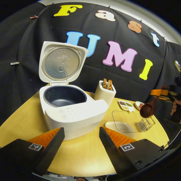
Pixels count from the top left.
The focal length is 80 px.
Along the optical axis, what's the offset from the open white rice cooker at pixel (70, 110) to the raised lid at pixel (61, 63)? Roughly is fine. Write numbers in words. one hundred fifty-five millimetres
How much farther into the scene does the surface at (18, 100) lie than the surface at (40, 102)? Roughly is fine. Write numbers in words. three hundred seventy-one millimetres
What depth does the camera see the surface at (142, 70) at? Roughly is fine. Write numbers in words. seven hundred seventy millimetres
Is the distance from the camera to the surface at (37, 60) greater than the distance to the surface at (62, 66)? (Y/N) Y
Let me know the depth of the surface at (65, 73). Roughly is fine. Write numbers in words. four hundred thirty-one millimetres
